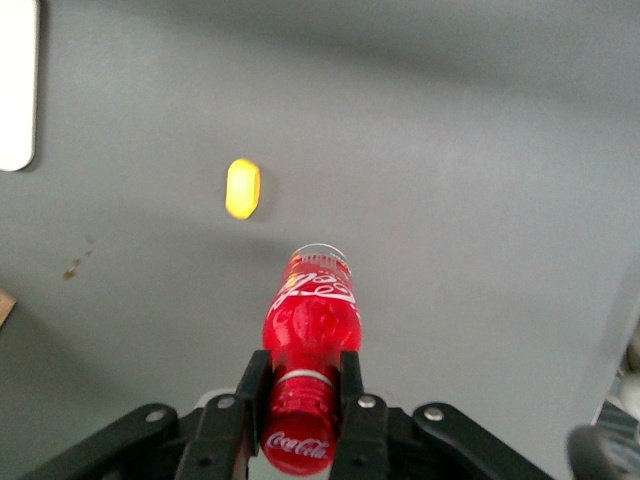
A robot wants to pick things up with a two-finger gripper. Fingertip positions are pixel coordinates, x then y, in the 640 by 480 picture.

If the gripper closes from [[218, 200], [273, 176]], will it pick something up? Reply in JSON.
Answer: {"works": true}

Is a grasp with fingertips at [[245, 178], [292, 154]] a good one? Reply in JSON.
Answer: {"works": false, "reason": "finger_hits_object"}

